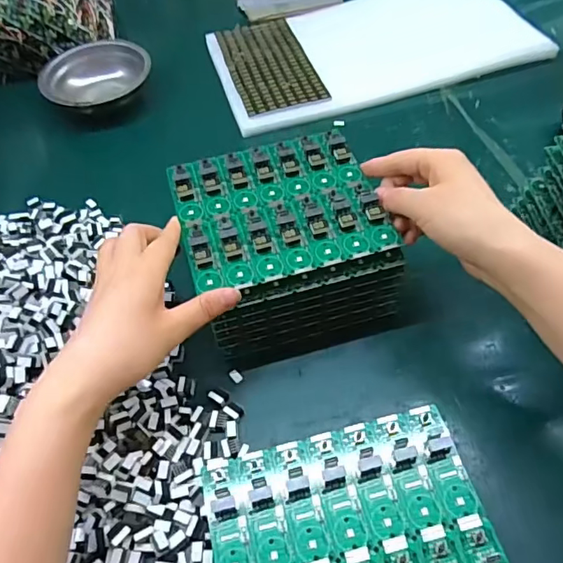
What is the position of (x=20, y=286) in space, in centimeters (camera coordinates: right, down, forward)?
(-19.9, 0.4, 39.1)

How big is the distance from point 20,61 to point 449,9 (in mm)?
541

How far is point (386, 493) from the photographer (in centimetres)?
29.2

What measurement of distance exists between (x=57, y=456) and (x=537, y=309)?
283 mm

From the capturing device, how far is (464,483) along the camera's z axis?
0.963ft

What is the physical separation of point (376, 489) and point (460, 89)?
1.551 ft

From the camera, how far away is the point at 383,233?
37.2 centimetres

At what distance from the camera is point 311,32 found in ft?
2.12

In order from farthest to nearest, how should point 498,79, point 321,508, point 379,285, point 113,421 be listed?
point 498,79
point 379,285
point 113,421
point 321,508

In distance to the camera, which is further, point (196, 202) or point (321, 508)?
point (196, 202)

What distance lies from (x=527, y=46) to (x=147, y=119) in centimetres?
46.2

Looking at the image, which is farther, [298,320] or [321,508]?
[298,320]

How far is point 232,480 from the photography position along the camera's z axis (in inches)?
11.84

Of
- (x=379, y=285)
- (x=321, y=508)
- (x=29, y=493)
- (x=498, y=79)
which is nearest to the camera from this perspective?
(x=29, y=493)

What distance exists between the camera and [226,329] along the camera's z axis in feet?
1.25

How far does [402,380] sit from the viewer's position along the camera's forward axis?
39.1 centimetres

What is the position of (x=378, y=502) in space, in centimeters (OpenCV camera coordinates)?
(5.5, 12.5, 29.0)

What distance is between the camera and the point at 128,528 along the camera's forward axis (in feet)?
1.06

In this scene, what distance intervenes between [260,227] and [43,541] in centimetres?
23.0

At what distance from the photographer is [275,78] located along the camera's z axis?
599 millimetres

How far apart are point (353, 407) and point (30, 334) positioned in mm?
241

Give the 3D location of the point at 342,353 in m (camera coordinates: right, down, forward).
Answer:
(0.049, 0.057, 0.409)

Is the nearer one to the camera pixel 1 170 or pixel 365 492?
pixel 365 492
